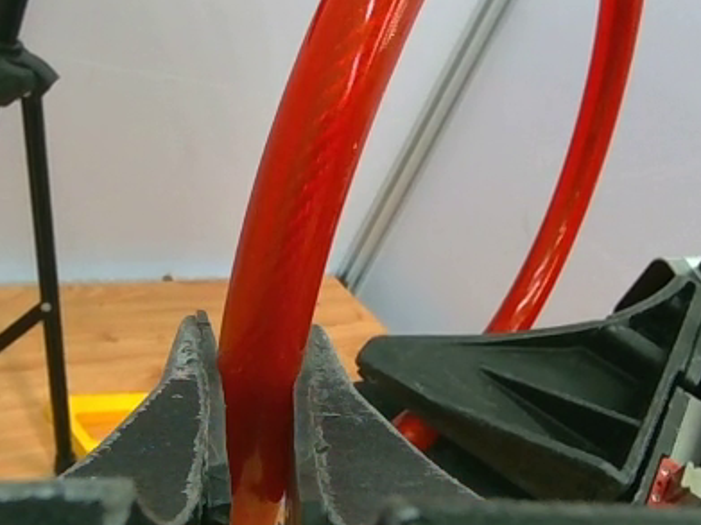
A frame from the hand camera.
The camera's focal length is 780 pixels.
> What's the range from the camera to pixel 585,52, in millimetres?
903 millimetres.
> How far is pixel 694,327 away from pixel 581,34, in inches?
My estimate is 29 inches.
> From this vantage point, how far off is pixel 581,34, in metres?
About 0.91 metres from the camera.
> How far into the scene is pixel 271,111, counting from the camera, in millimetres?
Somewhere near 859 millimetres.
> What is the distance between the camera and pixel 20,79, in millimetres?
It's 406 millimetres away.
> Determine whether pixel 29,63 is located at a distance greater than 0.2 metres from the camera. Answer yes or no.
Yes
